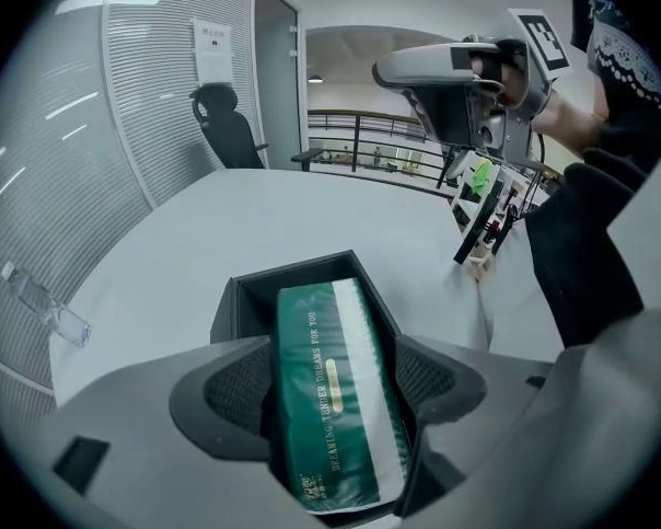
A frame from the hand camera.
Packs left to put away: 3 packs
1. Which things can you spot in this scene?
Tissue pack, dark box, bottle, office chair, table, gripper device, railing
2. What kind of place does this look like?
An office or meeting room
3. The green tissue pack at pixel <324, 331> is it farther from camera than point <187, 257>?
no
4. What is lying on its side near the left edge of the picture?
A clear plastic bottle
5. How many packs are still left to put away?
There are 3 packs left to put away.
6. Give me the depth of point <306, 123>.
Estimated at 176.0 centimeters.
